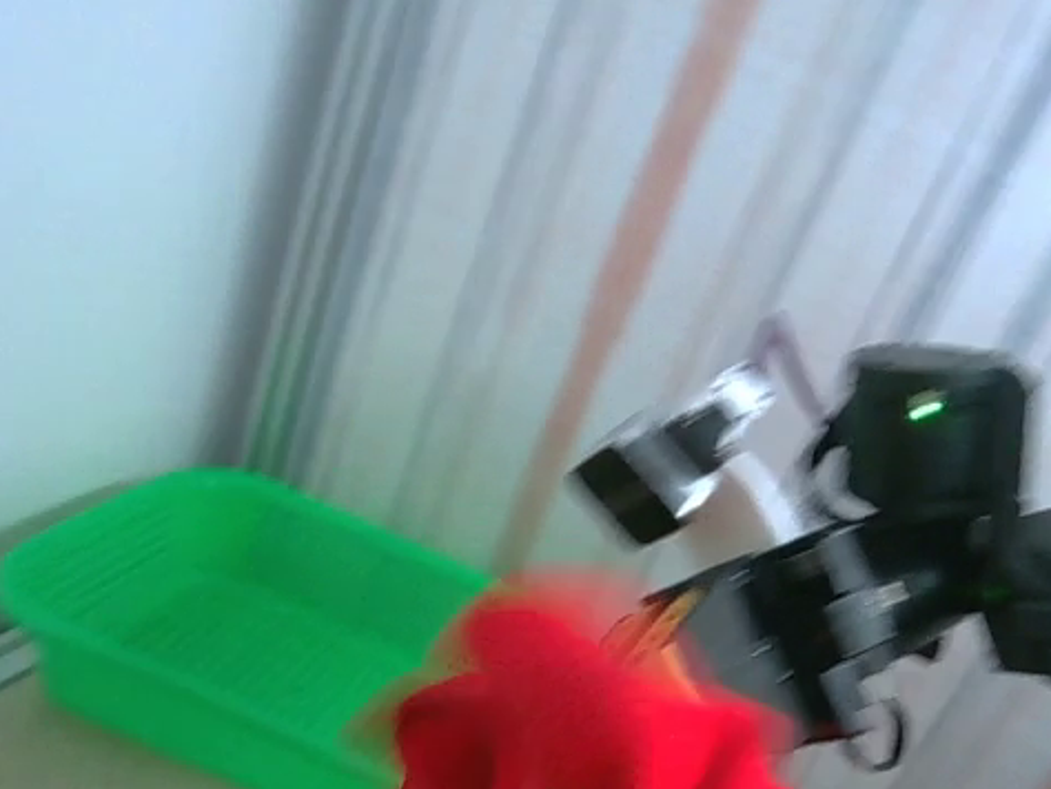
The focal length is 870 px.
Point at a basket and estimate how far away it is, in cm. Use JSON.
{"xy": [211, 612], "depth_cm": 72.8}
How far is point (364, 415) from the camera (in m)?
0.799
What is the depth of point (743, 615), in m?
0.281
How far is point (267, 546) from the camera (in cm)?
76.7
